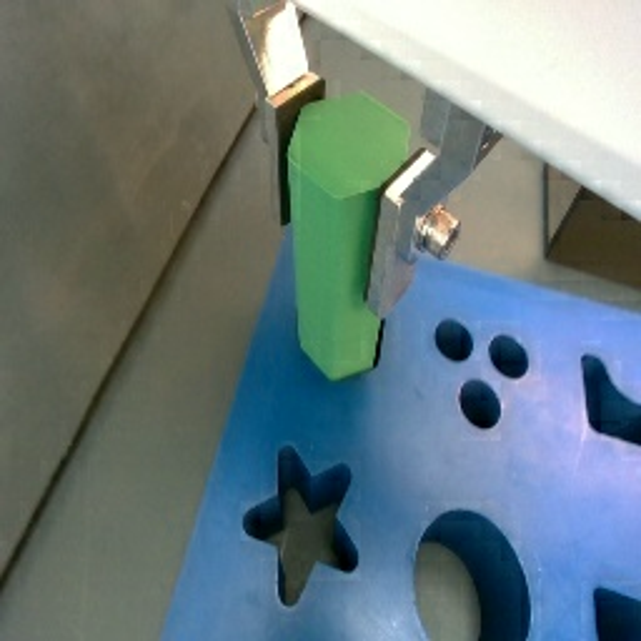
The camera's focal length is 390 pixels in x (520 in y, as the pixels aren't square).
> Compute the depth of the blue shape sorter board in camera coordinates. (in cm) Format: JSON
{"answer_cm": 17.6}
